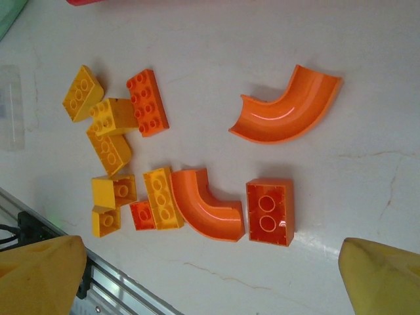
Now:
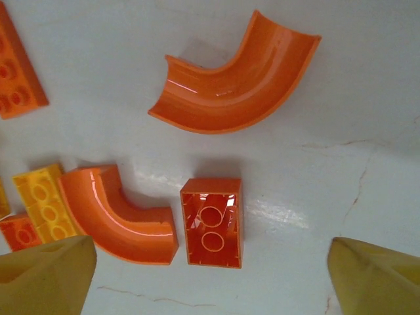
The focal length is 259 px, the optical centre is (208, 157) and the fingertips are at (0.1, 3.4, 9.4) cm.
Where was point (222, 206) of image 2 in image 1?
[274, 196]
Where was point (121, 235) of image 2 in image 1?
[205, 218]
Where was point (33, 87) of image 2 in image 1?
[162, 117]
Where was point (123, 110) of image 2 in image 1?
[213, 131]
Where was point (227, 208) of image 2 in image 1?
[278, 197]
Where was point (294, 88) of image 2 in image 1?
[324, 111]
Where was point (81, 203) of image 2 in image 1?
[181, 193]
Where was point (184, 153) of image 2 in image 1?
[251, 160]
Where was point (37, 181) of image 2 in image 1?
[156, 177]
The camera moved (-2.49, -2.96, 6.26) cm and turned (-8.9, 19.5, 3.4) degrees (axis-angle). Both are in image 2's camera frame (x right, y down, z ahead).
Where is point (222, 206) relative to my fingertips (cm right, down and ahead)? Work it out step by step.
Match in image 1: (274, 196)
Lens distortion: small
With the camera's turn undone = (274, 196) rotated by (8.9, -19.5, -3.4) degrees = (185, 153)
Shift in y = 153 - 206 = -53 px
Pixels from centre = 153 - 157 = -4 px
Depth = (focal length * move down - pixels from centre * move ahead) / shift = (259 * (-2.96) - (-4) * 6.26) / (-53) = (-766.64 - (-25.04)) / (-53) = -741.6 / (-53) = 14.0 cm
Right of the camera = (x - centre x) * depth / focal length = (222 - 208) * 14.0 / 259 = 0.8 cm
Down from the camera = (y - centre y) * depth / focal length = (206 - 157) * 14.0 / 259 = 2.6 cm
Offset = (right, down, depth) - fingertips = (0.8, 2.6, 14.0) - (0.1, 3.4, 9.4) = (0.7, -0.8, 4.6) cm
Would closing now pinch that exact spot? no
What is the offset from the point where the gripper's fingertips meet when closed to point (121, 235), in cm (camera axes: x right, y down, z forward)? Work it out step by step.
Match in image 1: (205, 218)
Lens distortion: small
With the camera's turn undone = (205, 218) rotated by (8.9, -19.5, -3.4) degrees = (117, 182)
Shift in y = 182 - 235 = -53 px
Pixels from centre = 182 - 157 = 25 px
Depth = (focal length * move down - pixels from centre * move ahead) / shift = (259 * (-2.96) - 25 * 6.26) / (-53) = (-766.64 - 156.5) / (-53) = -923.14 / (-53) = 17.4 cm
Right of the camera = (x - centre x) * depth / focal length = (121 - 208) * 17.4 / 259 = -5.8 cm
Down from the camera = (y - centre y) * depth / focal length = (235 - 157) * 17.4 / 259 = 5.2 cm
Offset = (right, down, depth) - fingertips = (-5.8, 5.2, 17.4) - (0.1, 3.4, 9.4) = (-5.9, 1.8, 8.0) cm
Would closing now pinch that exact spot? no
